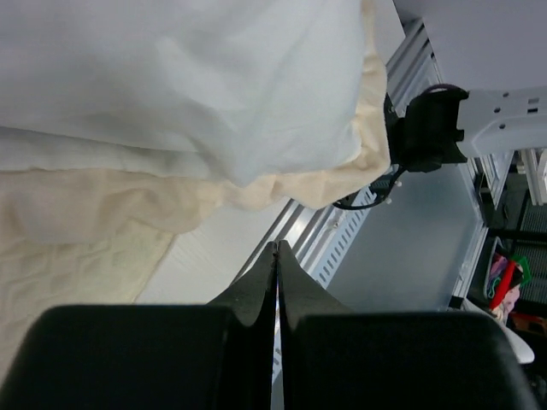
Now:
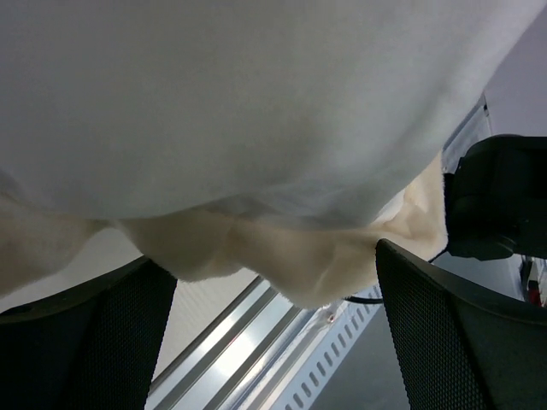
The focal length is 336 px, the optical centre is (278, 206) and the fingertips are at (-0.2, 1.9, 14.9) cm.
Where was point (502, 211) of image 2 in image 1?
[431, 141]
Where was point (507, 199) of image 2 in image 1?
[433, 133]
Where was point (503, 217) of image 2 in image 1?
[432, 145]
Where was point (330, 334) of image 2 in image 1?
[336, 235]
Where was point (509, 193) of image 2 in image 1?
[435, 130]
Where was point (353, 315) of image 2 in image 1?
[350, 222]
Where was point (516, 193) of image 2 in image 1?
[438, 129]
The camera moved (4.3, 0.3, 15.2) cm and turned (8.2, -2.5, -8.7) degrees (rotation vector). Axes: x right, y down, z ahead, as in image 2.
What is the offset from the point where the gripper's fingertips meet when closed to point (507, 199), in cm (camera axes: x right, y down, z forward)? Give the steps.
Same point in image 1: (433, 133)
Lens distortion: small
Corrected for the turn = (433, 133) rotated by (-8.2, 2.5, 8.7) degrees = (454, 206)
Shift in x = 454 - 507 = -53 px
Pixels from centre = 454 - 278 = 176 px
Depth = (focal length * move right - pixels from centre * move ahead) / shift = (336 * 4.3 - 176 * 15.2) / (-53) = (1444.8 - 2675.2) / (-53) = -1230.4 / (-53) = 23.2 cm
Right of the camera ~ 16.0 cm
Down from the camera ~ -0.5 cm
Offset = (right, down, depth) - fingertips = (16.0, -0.5, 23.2) - (-0.2, 1.9, 14.9) = (16.2, -2.4, 8.3) cm
Between the fingers? no
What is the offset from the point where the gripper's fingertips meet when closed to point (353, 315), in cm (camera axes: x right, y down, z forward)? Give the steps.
Same point in image 1: (350, 222)
Lens distortion: small
Corrected for the turn = (350, 222) rotated by (-8.2, 2.5, 8.7) degrees = (360, 283)
Shift in y = 283 - 315 = -32 px
Pixels from centre = 283 - 206 = 77 px
Depth = (focal length * move down - pixels from centre * move ahead) / shift = (336 * 0.3 - 77 * 15.2) / (-32) = (100.8 - 1170.4) / (-32) = -1069.6 / (-32) = 33.4 cm
Right of the camera = (x - centre x) * depth / focal length = (353 - 278) * 33.4 / 336 = 7.5 cm
Down from the camera = (y - centre y) * depth / focal length = (315 - 206) * 33.4 / 336 = 10.8 cm
Offset = (right, down, depth) - fingertips = (7.5, 10.8, 33.4) - (-0.2, 1.9, 14.9) = (7.7, 8.9, 18.5) cm
Between the fingers? no
